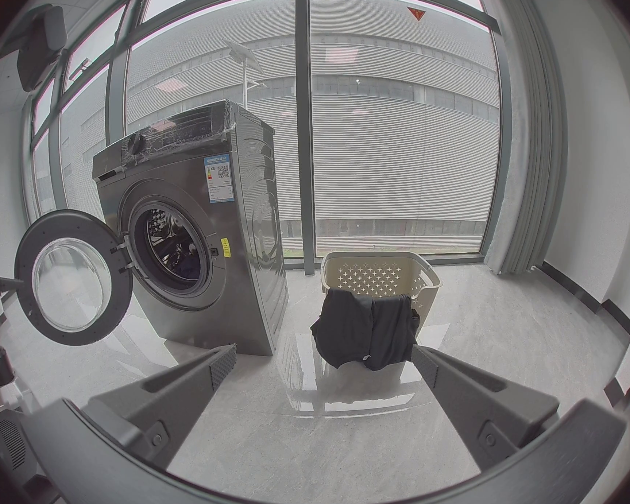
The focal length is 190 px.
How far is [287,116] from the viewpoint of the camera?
3.093 ft

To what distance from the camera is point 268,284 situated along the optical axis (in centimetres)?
64.9

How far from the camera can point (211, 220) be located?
44.1cm

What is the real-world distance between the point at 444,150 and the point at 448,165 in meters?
0.103

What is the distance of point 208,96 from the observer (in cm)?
88.4

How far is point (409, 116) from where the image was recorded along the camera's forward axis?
0.921 metres

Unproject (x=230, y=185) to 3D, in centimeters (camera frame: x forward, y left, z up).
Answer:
(40.3, 19.6, 15.2)

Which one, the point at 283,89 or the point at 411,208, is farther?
the point at 411,208

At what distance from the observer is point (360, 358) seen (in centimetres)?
55.2

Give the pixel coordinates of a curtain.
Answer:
(530, 154)

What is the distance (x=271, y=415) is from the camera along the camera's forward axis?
0.476 metres

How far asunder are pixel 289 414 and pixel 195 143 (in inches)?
31.19

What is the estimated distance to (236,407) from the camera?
1.611 ft

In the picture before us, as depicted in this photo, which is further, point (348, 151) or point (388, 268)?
point (348, 151)

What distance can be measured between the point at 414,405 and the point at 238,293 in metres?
0.672

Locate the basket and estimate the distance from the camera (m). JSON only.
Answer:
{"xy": [382, 275], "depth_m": 0.752}

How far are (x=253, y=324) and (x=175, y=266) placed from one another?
0.400 meters

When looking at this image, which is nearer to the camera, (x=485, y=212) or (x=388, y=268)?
(x=388, y=268)

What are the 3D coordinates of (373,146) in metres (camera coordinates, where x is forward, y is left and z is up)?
(1.020, -0.348, 0.633)
